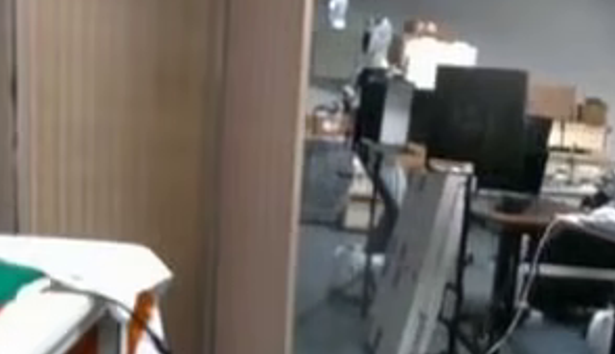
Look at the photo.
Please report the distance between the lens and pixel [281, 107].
Somewhere near 158 centimeters.
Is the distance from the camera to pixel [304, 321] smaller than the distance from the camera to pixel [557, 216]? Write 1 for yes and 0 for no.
0
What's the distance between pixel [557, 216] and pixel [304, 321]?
roughly 166 centimeters
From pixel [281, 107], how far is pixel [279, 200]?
About 21 centimeters apart.
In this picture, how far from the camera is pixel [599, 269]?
Around 370 centimeters.
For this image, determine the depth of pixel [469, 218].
That's 252 centimeters.
